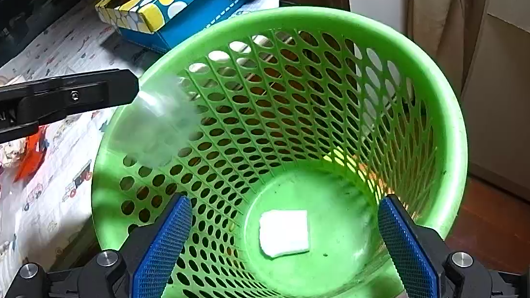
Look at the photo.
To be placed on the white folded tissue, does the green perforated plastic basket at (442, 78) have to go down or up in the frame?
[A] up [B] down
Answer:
[B] down
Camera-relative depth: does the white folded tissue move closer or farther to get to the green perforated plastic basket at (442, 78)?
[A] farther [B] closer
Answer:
[B] closer
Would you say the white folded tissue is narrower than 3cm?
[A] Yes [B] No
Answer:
[B] No
